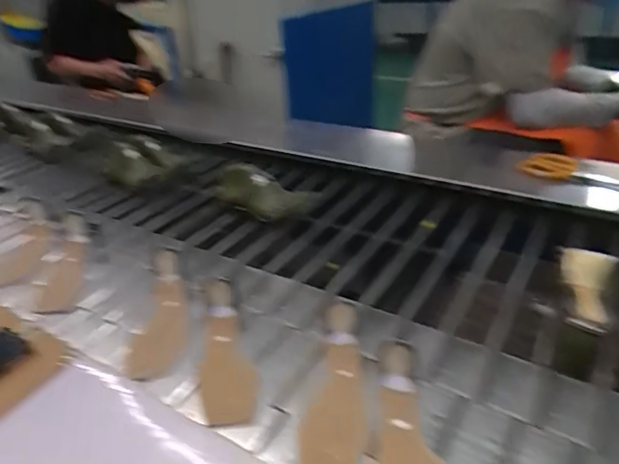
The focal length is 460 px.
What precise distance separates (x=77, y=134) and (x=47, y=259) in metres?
0.64

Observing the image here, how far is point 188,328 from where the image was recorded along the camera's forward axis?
704 mm

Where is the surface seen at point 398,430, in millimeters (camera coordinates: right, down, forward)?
(101, 226, 518)

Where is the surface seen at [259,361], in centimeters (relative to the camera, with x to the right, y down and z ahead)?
(-6.9, 18.1, 63.4)

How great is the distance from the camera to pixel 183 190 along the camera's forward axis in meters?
1.27

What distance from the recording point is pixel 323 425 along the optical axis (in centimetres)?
53.3

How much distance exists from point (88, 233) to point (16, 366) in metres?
0.36

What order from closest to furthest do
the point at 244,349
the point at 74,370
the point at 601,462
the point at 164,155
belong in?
the point at 601,462, the point at 74,370, the point at 244,349, the point at 164,155

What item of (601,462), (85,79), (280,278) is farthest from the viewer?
(85,79)

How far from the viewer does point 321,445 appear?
51.2 centimetres

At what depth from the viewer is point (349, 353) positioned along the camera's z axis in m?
0.61

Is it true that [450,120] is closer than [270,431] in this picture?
No

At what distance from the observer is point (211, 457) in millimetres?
498

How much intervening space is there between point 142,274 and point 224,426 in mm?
392

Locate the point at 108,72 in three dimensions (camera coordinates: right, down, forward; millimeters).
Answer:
(-810, -645, 1839)

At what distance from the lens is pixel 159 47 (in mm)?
1734

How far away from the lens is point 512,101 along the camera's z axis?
1.11 m

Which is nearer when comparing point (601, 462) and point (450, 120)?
point (601, 462)

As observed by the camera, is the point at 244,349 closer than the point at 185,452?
No

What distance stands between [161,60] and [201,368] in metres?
1.57

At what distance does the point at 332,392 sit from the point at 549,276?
1.711ft

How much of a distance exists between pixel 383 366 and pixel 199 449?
235 millimetres

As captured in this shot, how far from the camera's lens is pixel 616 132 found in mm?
1243
